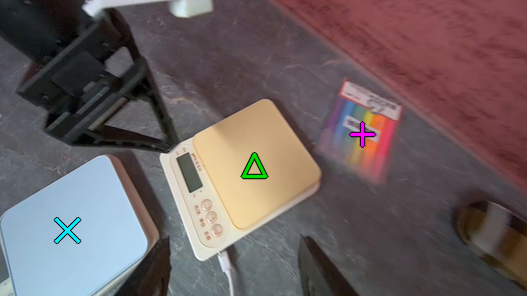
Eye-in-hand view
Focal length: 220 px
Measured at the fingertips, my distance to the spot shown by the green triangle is 18.9 centimeters.
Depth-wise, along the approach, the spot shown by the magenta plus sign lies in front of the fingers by 22.2 centimeters.
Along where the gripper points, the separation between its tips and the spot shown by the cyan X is 10.6 centimeters.
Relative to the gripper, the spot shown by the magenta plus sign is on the right.
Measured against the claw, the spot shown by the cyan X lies left.
